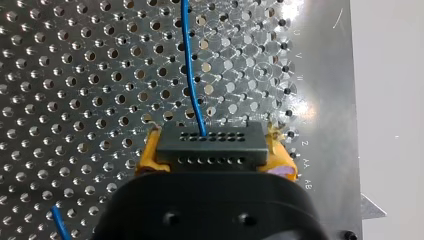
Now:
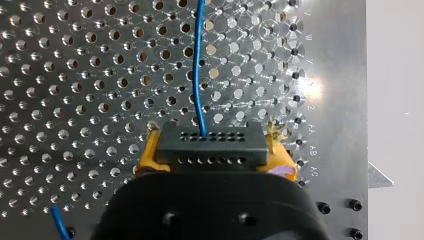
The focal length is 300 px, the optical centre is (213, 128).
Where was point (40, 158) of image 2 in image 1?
[41, 195]
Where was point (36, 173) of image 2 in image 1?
[36, 210]
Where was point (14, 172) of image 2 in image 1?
[14, 209]
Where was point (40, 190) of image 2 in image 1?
[40, 227]
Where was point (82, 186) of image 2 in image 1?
[81, 222]
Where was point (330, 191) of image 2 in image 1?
[325, 223]
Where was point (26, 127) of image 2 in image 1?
[27, 165]
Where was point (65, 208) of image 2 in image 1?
out of view
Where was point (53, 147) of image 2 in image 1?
[53, 184]
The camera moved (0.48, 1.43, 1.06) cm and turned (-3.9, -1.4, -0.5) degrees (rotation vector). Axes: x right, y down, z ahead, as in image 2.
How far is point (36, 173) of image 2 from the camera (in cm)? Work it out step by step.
Match in image 1: (36, 210)
Lens distortion: small
Without the rotation = (36, 210) rotated by (3.9, 1.4, 0.5) degrees = (48, 186)
Shift in y = 186 - 173 = 13 px
Pixels from centre = 186 - 128 = 58 px
Depth = (focal length × move down - pixels from centre × move ahead) / shift = (300 × 1.43 - 58 × 1.06) / 13 = (429 - 61.48) / 13 = 367.52 / 13 = 28.3 cm
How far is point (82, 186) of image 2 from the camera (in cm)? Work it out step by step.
Match in image 1: (81, 222)
Lens distortion: small
Without the rotation = (81, 222) rotated by (3.9, 1.4, 0.5) degrees = (91, 198)
Shift in y = 198 - 186 = 12 px
Pixels from centre = 198 - 128 = 70 px
Depth = (focal length × move down - pixels from centre × move ahead) / shift = (300 × 1.43 - 70 × 1.06) / 12 = (429 - 74.2) / 12 = 354.8 / 12 = 29.6 cm
